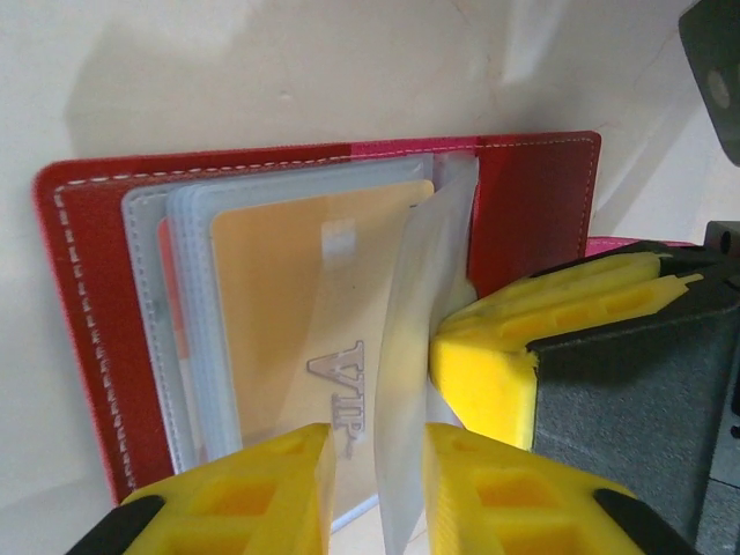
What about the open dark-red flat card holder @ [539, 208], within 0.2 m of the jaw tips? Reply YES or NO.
YES.
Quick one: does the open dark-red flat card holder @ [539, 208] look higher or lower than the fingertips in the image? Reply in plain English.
The open dark-red flat card holder @ [539, 208] is higher in the image.
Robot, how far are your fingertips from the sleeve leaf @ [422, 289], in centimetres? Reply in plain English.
The distance separating the sleeve leaf @ [422, 289] from the fingertips is 4.1 cm.
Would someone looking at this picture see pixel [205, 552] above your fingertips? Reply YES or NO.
NO.
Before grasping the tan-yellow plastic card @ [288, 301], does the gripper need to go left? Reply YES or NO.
YES.
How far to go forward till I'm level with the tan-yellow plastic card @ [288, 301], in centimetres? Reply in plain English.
Measured along the approach axis, the fingertips are short of the tan-yellow plastic card @ [288, 301] by 1.1 cm.
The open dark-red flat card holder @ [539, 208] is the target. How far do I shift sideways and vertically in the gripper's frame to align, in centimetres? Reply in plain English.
The in-plane displacement from the gripper axis to the open dark-red flat card holder @ [539, 208] amounts to 5.3 cm to the right and 2.8 cm up.
